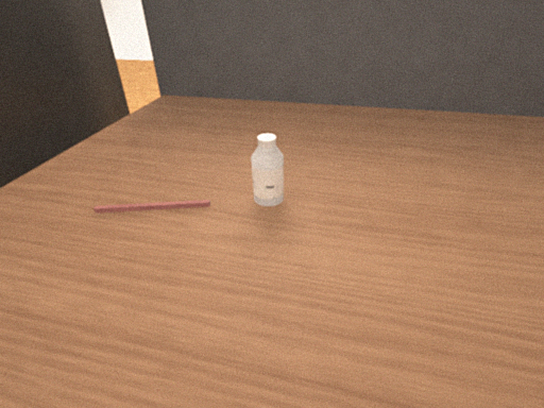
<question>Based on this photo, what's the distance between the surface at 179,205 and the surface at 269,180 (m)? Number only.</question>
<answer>0.17</answer>
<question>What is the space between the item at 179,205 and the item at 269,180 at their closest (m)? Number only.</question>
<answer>0.08</answer>
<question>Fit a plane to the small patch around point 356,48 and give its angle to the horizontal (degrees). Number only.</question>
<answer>90</answer>
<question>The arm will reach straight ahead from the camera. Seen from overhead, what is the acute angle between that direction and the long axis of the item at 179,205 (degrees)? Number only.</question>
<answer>87</answer>
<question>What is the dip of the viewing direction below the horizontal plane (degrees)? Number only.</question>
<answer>34</answer>
